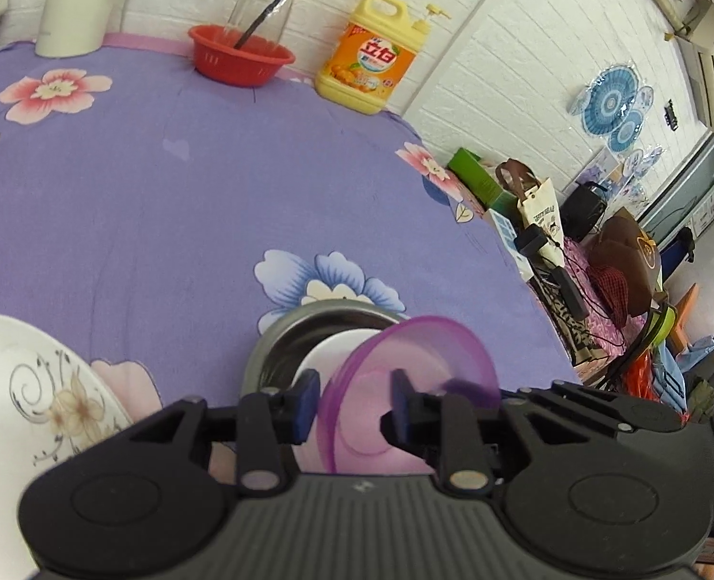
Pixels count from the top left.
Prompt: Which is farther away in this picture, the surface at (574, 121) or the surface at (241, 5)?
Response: the surface at (574, 121)

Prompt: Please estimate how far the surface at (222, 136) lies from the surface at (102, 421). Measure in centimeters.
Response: 32.5 cm

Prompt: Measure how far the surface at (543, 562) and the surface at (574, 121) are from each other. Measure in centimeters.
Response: 127.1 cm

